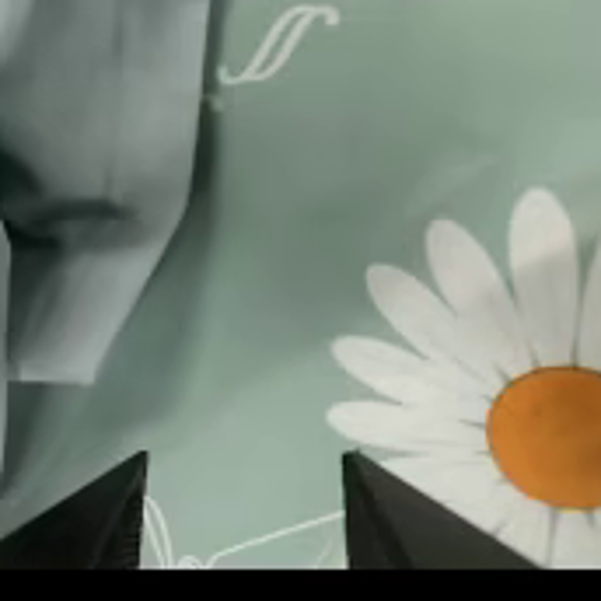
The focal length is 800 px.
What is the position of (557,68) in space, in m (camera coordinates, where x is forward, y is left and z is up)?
(0.173, -0.053, 0.048)

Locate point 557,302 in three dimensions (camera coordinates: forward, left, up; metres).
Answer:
(0.190, -0.059, 0.000)

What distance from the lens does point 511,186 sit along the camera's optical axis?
185 mm

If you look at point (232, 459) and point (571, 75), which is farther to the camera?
point (232, 459)

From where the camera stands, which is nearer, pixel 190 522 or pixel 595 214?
pixel 595 214

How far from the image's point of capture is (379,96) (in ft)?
0.618

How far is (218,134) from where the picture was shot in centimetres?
20.7

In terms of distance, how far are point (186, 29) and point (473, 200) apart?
81 mm

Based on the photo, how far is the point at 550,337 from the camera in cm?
19.4

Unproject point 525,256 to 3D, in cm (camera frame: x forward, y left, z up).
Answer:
(18.9, -5.2, 1.0)

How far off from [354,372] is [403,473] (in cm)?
3.2

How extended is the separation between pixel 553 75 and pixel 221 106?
0.079 metres

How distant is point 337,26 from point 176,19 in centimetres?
4.1

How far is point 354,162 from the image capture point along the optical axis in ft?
0.643

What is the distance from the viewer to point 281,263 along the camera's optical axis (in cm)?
21.4

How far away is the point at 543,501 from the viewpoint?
0.210 meters

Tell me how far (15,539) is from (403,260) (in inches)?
4.40

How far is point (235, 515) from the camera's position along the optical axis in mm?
252

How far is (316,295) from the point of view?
8.38 inches

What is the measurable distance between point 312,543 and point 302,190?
0.110 meters
